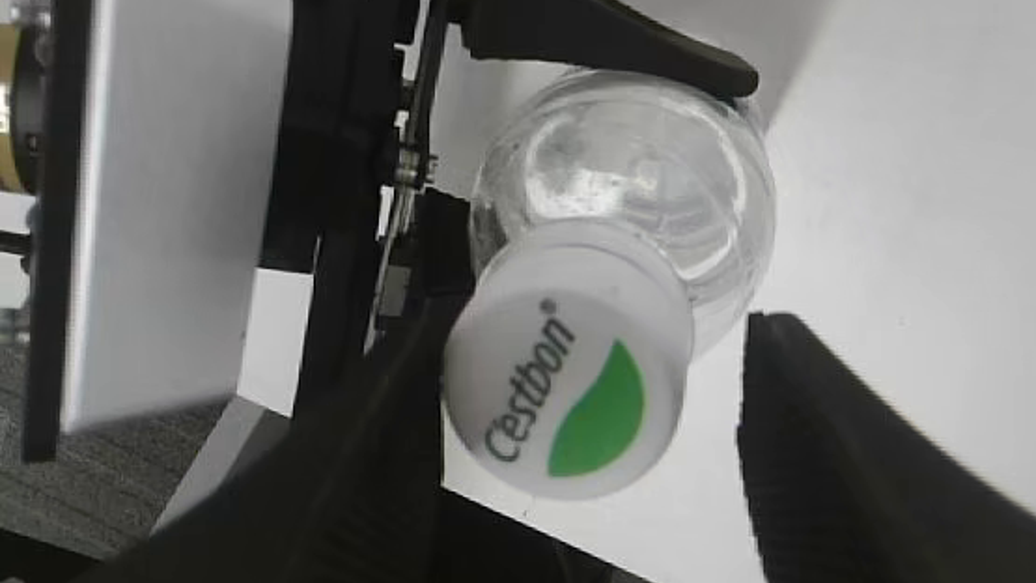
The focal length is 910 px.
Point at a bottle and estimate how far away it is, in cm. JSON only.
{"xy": [579, 240], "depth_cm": 12.1}
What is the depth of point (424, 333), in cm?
11.2
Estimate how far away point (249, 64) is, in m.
0.112
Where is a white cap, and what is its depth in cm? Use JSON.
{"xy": [570, 346], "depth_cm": 11.2}
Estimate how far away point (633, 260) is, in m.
0.119
